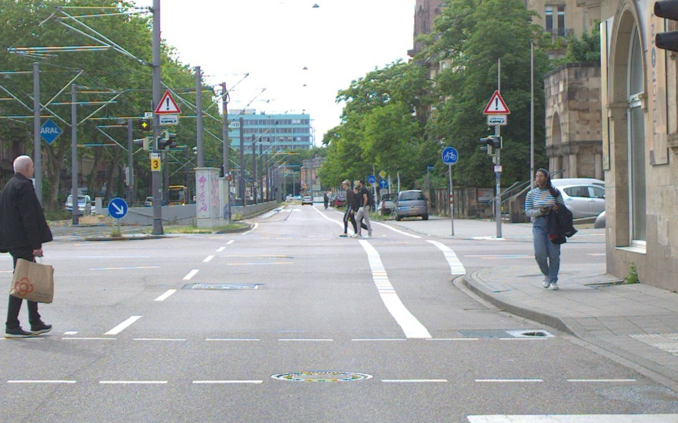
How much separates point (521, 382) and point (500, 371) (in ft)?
2.96

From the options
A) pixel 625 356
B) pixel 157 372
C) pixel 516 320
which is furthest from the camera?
pixel 516 320

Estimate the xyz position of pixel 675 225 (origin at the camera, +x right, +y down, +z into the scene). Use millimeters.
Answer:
(4329, 179, 22750)

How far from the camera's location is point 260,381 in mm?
13188

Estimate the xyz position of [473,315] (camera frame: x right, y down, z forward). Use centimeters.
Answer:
(165, 126, 2166)

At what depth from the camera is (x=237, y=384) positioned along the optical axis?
43.0 ft

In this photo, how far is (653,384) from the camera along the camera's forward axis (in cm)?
1311

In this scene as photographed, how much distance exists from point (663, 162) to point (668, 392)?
37.1 feet

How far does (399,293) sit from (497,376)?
12871 millimetres

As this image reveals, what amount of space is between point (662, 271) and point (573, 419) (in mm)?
12901

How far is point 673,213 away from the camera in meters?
22.6

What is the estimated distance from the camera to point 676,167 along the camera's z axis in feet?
74.1

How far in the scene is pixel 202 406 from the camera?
38.7 feet

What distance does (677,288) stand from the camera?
73.9ft

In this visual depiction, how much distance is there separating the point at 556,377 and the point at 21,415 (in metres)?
4.33

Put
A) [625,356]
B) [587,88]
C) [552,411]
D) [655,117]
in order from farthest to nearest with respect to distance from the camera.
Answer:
[587,88], [655,117], [625,356], [552,411]

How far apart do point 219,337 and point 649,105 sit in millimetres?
10090

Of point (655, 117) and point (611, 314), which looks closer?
point (611, 314)

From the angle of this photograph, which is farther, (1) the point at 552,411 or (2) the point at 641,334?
(2) the point at 641,334

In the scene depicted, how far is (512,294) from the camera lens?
2505 cm

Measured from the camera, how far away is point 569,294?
2355cm

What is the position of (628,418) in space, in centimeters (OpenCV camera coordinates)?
(181, 129, 1109)

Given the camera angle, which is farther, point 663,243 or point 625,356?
point 663,243
